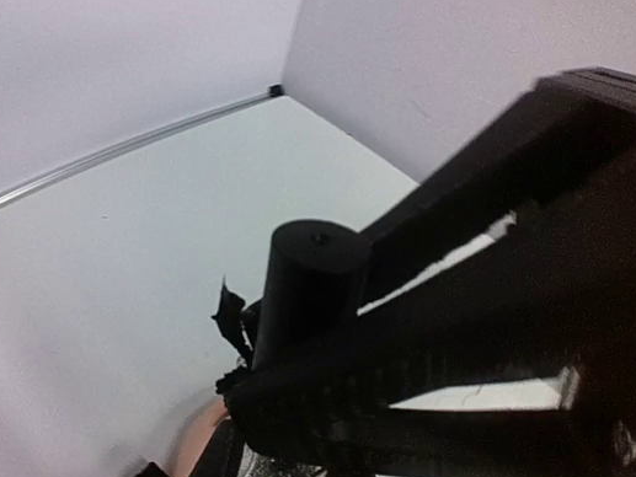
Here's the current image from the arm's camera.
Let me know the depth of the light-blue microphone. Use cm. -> I can't see the light-blue microphone here.
Point to a tall black cap. -> x=305, y=290
